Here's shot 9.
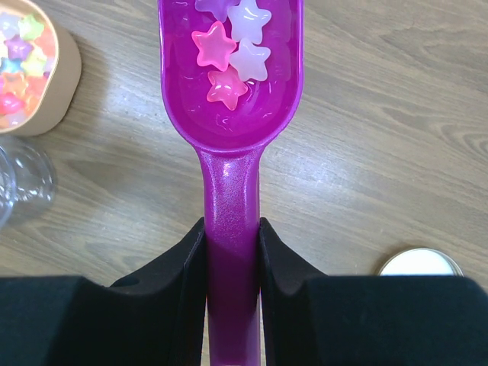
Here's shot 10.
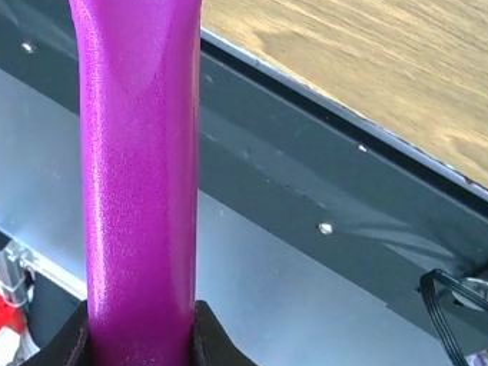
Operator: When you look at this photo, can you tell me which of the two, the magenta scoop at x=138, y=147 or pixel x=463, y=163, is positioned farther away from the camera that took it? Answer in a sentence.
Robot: Between the magenta scoop at x=138, y=147 and pixel x=463, y=163, the one lying at greater depth is pixel x=463, y=163.
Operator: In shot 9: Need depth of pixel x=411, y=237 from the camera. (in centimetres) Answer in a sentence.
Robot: The camera sees pixel x=411, y=237 at a depth of 27.7 cm.
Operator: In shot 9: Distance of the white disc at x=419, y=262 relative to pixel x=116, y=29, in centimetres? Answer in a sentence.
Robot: The white disc at x=419, y=262 lies at a distance from pixel x=116, y=29 of about 34.3 cm.
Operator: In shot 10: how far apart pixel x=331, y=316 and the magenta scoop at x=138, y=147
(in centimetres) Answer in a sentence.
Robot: The straight-line distance between pixel x=331, y=316 and the magenta scoop at x=138, y=147 is 39.5 cm.
